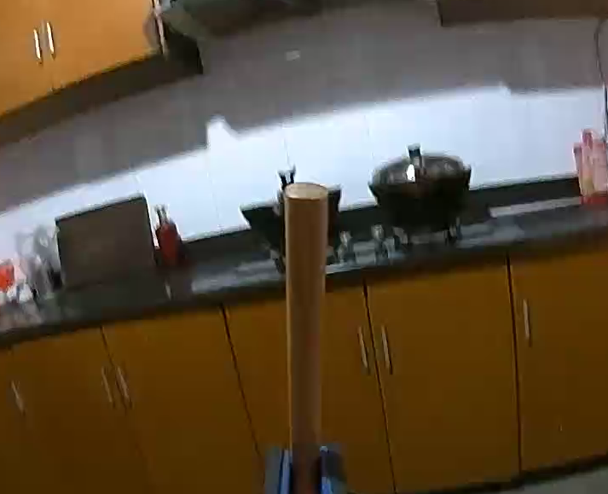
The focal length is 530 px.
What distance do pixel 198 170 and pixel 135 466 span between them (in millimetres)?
1070

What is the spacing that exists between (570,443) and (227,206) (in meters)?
1.412

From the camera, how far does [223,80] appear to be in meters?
1.879

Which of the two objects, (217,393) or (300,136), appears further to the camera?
(300,136)

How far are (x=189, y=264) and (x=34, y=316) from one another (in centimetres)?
57.7

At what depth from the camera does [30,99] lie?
1.590 meters

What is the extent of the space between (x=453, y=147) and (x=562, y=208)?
44.0cm

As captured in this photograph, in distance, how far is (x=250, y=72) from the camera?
1863 millimetres

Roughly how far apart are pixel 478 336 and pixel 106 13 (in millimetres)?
1497

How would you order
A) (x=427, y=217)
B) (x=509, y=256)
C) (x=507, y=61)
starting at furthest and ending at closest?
(x=507, y=61) > (x=427, y=217) > (x=509, y=256)

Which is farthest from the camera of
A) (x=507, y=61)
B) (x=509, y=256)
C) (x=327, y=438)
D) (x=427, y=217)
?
(x=507, y=61)

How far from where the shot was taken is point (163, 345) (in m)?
1.416

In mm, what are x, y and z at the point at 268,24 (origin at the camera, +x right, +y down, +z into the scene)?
(-129, -825, 1819)

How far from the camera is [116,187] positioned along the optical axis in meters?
1.978

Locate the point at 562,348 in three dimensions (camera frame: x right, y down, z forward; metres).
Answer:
(0.700, 0.254, 1.284)

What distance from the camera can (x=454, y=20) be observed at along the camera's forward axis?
170.0 cm

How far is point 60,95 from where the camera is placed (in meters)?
1.635

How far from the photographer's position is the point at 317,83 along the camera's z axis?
6.022 feet

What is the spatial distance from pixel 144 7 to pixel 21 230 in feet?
3.715

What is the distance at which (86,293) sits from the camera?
1.786 metres

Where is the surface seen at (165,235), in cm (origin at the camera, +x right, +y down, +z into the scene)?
(-51.1, -4.9, 190.4)

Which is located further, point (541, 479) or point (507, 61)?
point (507, 61)

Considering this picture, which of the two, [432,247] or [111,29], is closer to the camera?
[432,247]
